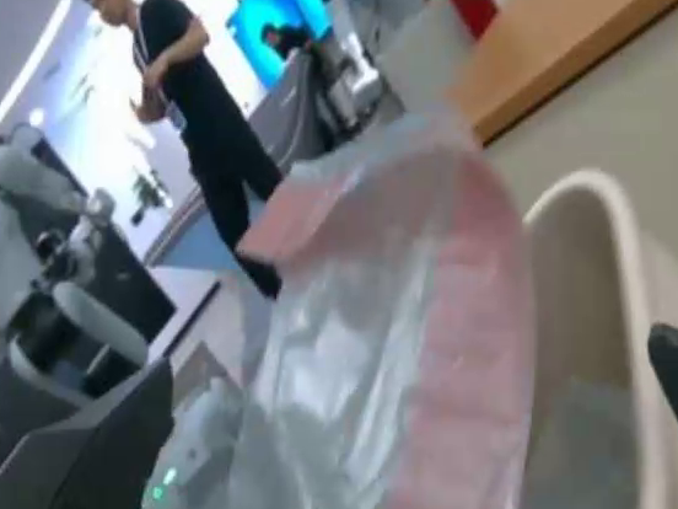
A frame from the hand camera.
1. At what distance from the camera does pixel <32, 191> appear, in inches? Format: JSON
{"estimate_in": 81.6}
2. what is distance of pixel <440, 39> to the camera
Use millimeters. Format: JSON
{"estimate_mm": 1180}
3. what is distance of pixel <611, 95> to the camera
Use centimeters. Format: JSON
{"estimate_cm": 39.7}
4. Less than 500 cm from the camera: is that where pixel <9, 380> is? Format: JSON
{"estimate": true}
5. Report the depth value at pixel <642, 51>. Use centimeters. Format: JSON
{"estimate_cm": 37.0}
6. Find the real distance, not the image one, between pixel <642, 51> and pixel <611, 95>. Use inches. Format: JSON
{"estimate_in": 1.3}
